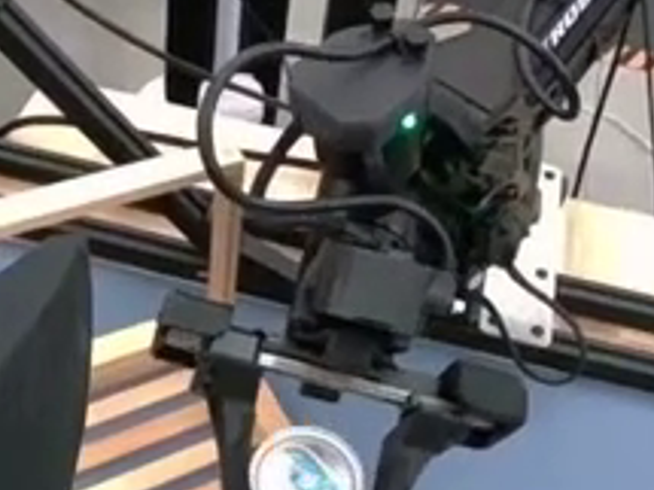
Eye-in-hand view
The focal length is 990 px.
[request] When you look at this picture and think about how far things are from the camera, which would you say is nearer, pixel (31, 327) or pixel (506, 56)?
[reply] pixel (31, 327)
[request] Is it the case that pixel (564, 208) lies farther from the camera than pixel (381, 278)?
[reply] yes
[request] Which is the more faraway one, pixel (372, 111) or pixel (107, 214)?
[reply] pixel (107, 214)
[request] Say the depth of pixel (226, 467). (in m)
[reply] 0.480 m
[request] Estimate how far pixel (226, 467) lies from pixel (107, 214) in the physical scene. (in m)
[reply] 0.294 m
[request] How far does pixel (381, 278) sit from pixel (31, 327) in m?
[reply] 0.379 m
